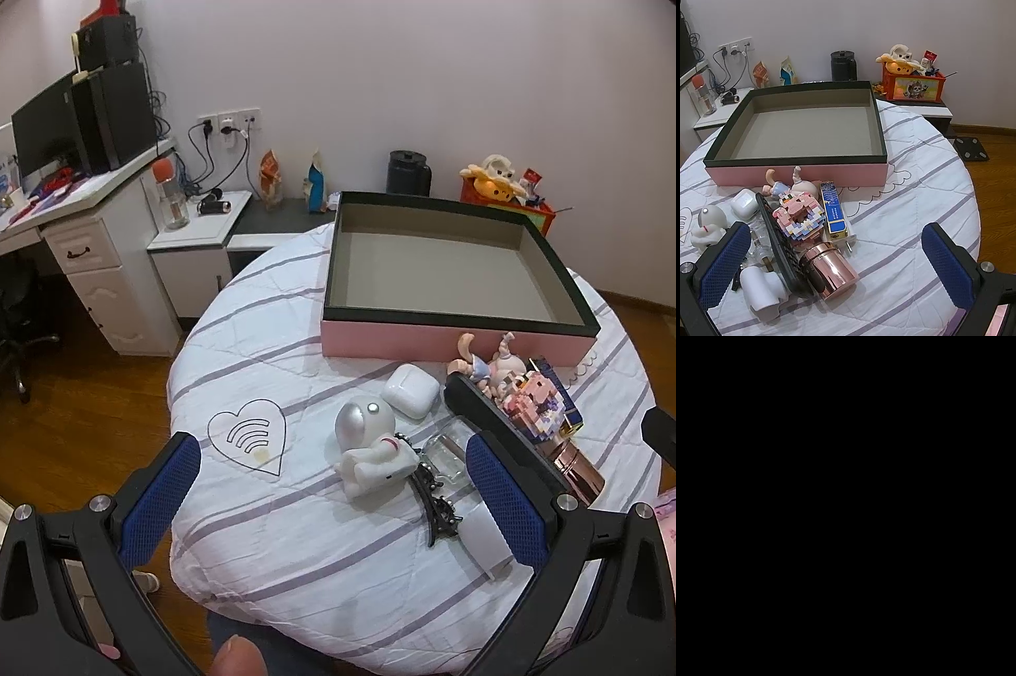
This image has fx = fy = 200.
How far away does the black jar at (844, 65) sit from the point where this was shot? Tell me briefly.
Estimated at 38.7 in.
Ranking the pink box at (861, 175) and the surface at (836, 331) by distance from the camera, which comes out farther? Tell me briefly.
The pink box at (861, 175).
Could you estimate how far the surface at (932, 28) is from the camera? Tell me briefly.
I'd estimate 36.6 in.
